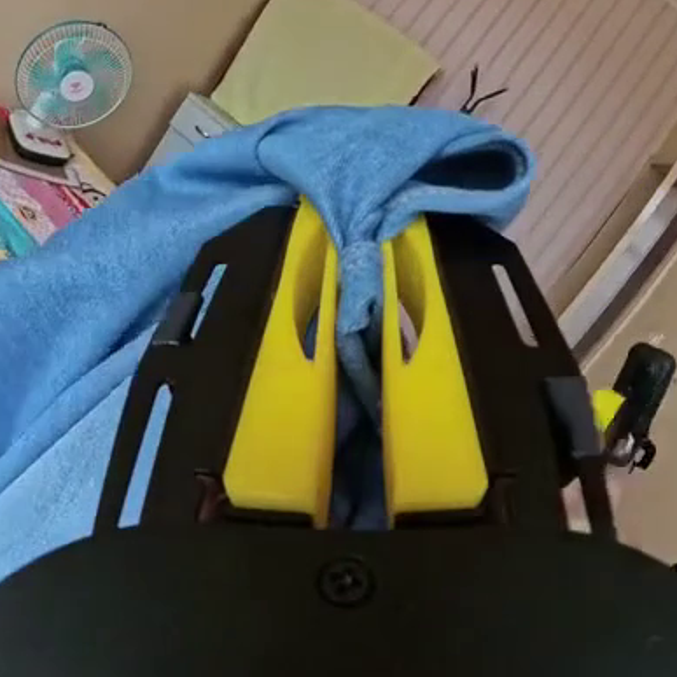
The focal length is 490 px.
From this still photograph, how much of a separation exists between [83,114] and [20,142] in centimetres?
23.8

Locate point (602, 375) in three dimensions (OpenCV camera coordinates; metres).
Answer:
(1.072, 0.200, 1.874)

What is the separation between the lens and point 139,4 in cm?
163.1

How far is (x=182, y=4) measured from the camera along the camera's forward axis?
1.86 metres

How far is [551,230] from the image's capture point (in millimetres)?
2908

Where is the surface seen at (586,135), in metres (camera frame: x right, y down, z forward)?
(1.629, -1.246, 2.732)

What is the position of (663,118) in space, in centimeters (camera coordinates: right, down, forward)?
(223.9, -137.4, 263.7)

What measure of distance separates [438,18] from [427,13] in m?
0.08

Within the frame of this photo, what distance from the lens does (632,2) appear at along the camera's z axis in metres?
2.42

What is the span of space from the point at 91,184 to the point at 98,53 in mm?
468

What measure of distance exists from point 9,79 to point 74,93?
371 mm

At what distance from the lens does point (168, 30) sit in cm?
193.7

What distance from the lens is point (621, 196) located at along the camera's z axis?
281.5 cm

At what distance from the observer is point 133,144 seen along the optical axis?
2430 millimetres

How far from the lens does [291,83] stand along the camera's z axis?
254.6 cm

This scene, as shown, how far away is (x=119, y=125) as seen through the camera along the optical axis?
2.18m

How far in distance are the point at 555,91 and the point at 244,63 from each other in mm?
2005
